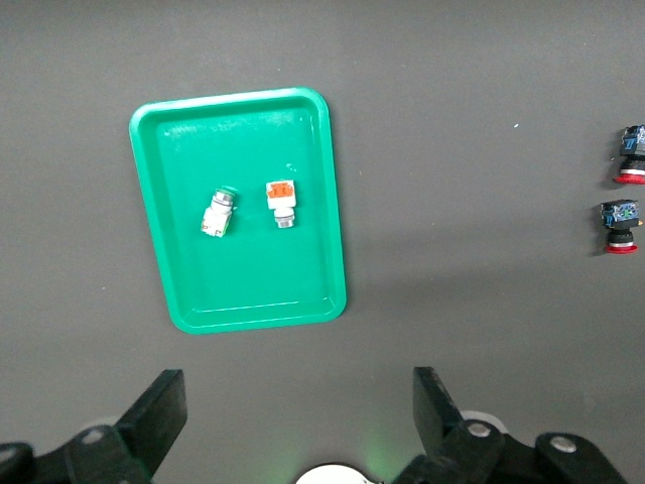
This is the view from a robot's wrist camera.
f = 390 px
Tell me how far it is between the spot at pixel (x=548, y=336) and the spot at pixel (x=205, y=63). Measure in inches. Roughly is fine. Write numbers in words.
Twenty-six inches
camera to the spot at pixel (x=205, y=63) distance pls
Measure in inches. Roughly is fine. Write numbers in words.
Twenty inches
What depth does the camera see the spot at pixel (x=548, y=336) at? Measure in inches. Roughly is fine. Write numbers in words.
Twenty-five inches
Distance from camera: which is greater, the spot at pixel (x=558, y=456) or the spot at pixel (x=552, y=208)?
The spot at pixel (x=552, y=208)
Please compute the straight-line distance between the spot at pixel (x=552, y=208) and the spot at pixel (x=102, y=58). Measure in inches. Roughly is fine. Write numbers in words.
Twenty-six inches
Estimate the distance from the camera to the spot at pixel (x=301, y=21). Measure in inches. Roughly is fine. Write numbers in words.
Twenty inches
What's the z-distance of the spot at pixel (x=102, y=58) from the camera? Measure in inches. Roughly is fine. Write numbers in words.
Twenty inches
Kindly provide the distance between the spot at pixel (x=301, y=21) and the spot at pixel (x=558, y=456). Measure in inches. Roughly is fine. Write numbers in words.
Twenty-one inches
